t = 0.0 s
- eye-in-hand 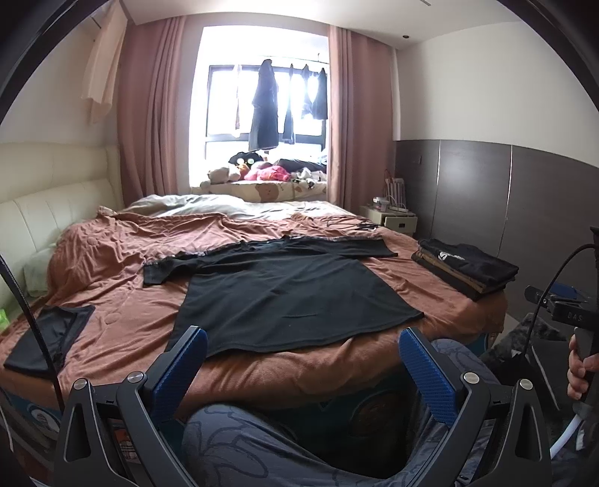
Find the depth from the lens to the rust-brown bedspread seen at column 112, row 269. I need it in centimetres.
approx. 66.0 cm
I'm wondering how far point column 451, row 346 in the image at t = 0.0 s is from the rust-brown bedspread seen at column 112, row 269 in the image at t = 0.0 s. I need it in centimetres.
approx. 107.5 cm
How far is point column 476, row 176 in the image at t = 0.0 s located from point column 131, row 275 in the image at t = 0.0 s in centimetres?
approx. 214.9 cm
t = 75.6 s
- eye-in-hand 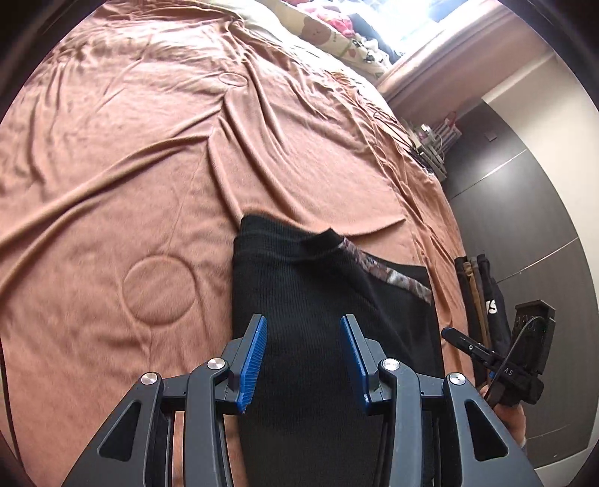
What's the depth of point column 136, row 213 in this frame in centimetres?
approx. 15.3 cm
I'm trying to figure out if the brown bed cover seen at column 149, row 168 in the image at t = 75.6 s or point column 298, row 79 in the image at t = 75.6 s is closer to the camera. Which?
the brown bed cover seen at column 149, row 168 in the image at t = 75.6 s
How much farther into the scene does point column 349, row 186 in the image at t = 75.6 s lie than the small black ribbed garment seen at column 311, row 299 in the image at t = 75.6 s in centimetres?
approx. 17.1 cm
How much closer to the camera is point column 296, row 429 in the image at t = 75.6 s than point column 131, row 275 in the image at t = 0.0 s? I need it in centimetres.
50.6 cm
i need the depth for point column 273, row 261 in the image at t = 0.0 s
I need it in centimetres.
approx. 81.3 cm
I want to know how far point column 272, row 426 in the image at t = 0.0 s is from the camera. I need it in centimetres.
approx. 26.9 cm
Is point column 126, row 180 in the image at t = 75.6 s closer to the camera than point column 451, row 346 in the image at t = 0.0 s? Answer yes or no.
yes
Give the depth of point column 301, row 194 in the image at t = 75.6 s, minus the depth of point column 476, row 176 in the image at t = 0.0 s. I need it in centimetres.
-100.5 cm
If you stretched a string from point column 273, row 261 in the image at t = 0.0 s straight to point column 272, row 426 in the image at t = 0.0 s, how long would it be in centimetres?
approx. 59.5 cm
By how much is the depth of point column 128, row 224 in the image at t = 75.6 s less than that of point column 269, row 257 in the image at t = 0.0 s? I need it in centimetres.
70.7 cm
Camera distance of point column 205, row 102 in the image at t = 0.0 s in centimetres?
approx. 207.2 cm
